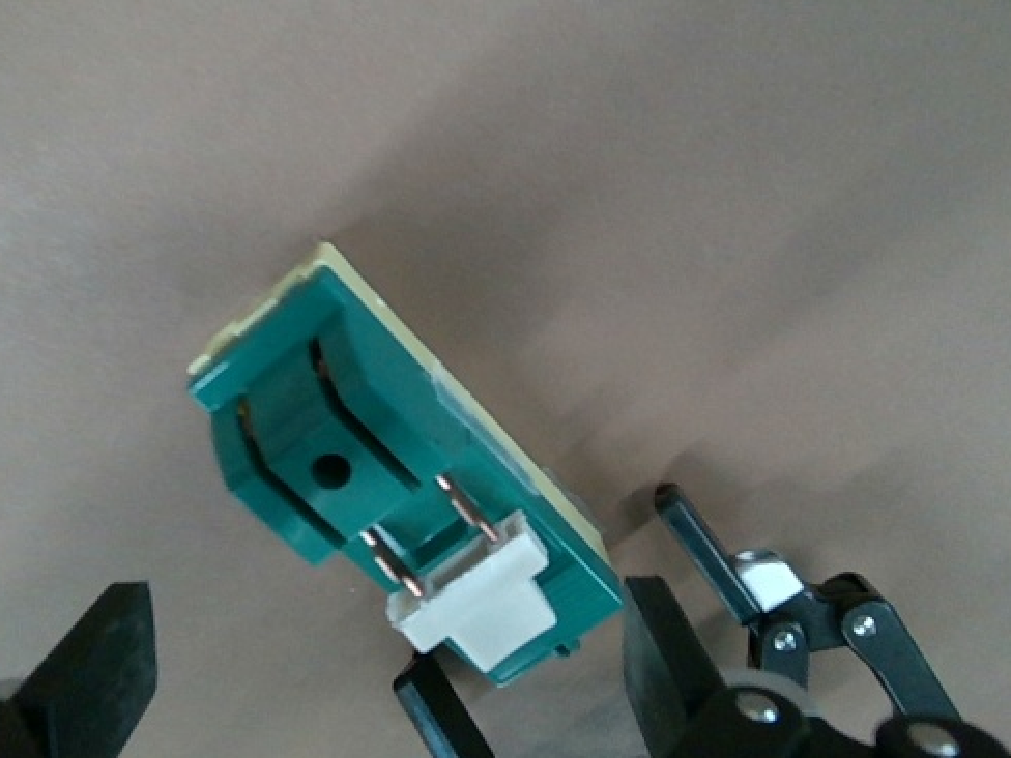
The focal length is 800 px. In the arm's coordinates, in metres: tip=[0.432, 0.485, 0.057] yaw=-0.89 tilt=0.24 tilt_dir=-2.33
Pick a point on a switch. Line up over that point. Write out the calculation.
Switch: at (365, 454)
Spot straight below the gripper: (391, 525)
Gap right in the image ≈ -0.003 m
Gap up in the image ≈ 0.026 m
Image right, in the arm's axes = (cos(yaw), sin(yaw)) = (cos(-0.89), sin(-0.89)) = (0.629, -0.777)
Image up, in the arm's axes = (-sin(yaw), cos(yaw)) = (0.777, 0.629)
Move = gap right * image right + gap up * image up = -0.003 * (0.629, -0.777) + 0.026 * (0.777, 0.629) = (0.018, 0.019) m
Goal = tip + move = (0.432, 0.485) + (0.018, 0.019) = (0.450, 0.504) m
Length of the move = sqrt(0.018^2 + 0.019^2) = 0.026 m
Lined up already (within 0.02 m)? 0.026 >= 0.02, so no
